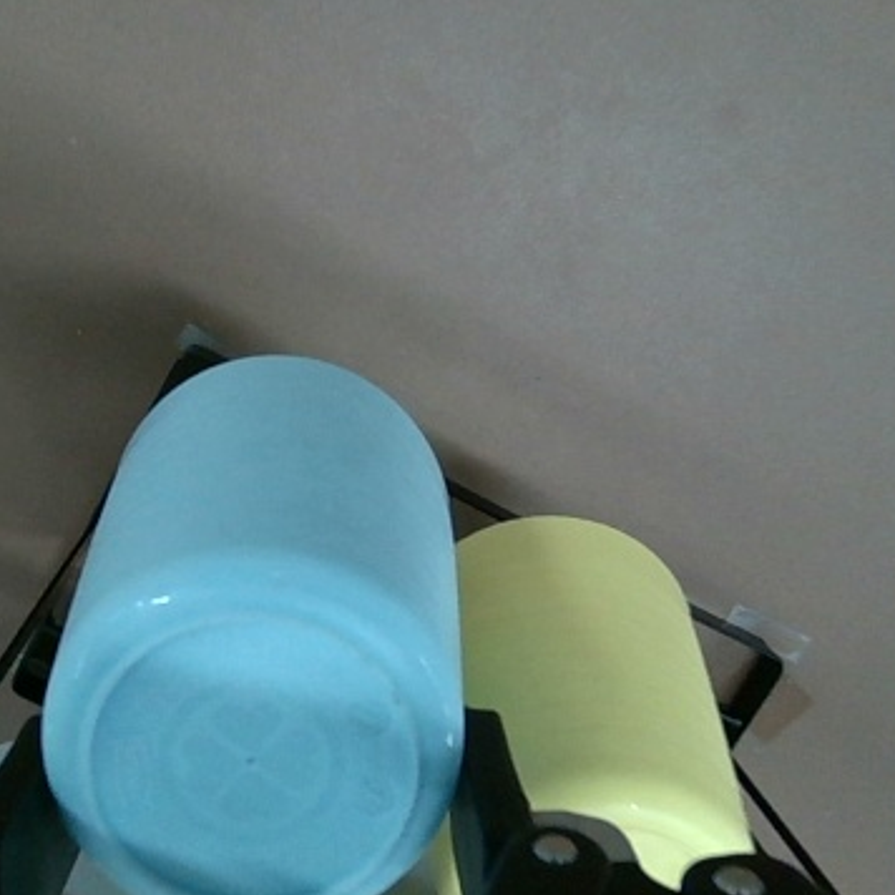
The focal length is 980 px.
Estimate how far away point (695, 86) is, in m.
0.299
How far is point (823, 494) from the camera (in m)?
0.328
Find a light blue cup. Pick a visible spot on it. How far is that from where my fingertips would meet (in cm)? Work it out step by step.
Where the fingertips would meet: at (266, 756), depth ≈ 16.4 cm
Light blue cup: at (255, 705), depth ≈ 13.0 cm
Ahead = object depth − fingertip depth = 13.0 − 16.4 = -3.4 cm
Right of the fingertips ≈ 0.1 cm
Down from the fingertips ≈ -2.0 cm
Straight-line distance = √(ahead² + right² + down²) = √((-3.4)² + 0.1² + (-2.0)²) = 3.9 cm
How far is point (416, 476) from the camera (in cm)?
17.2
